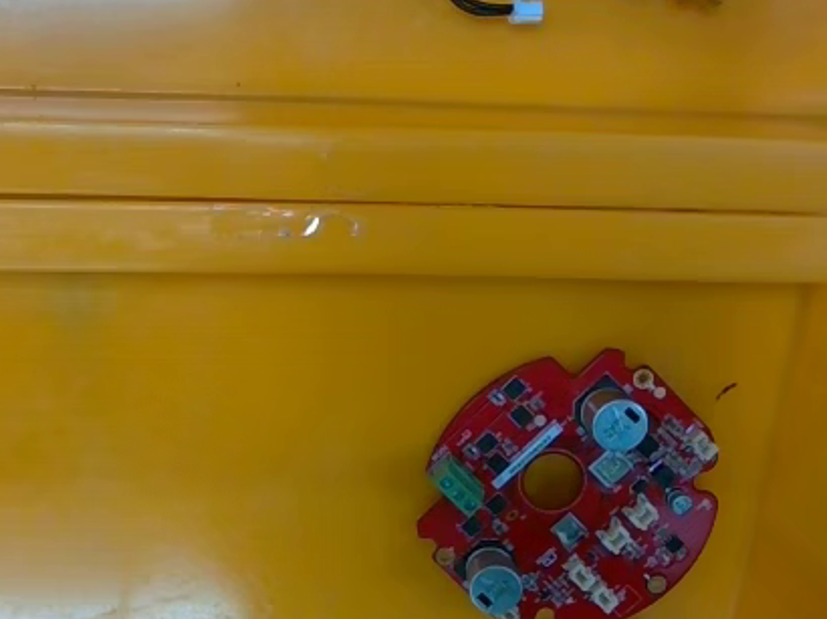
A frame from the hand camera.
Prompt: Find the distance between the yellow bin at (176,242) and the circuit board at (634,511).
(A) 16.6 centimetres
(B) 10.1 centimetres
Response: A

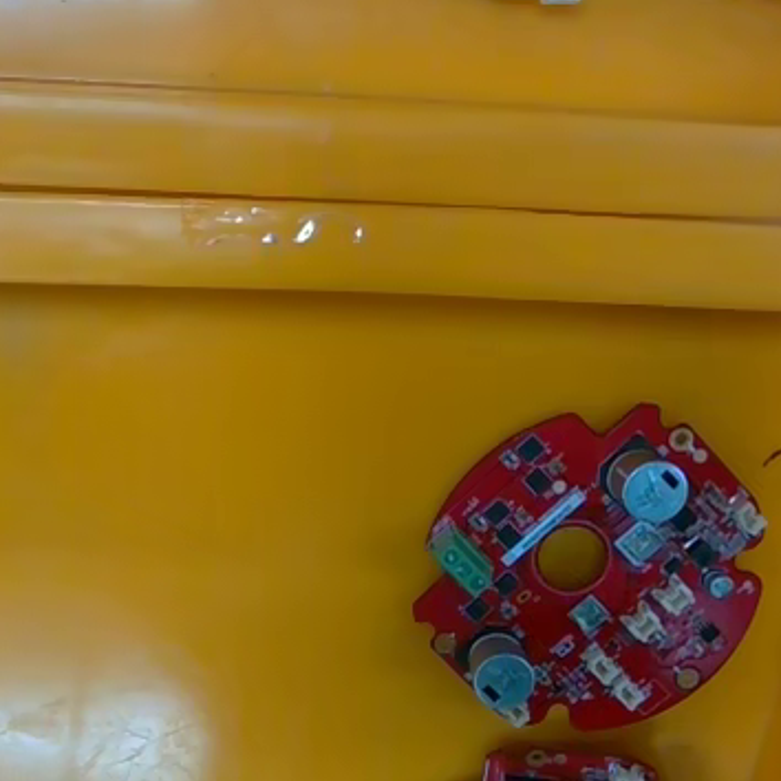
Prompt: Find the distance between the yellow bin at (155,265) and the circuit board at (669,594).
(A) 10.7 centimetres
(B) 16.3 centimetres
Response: B

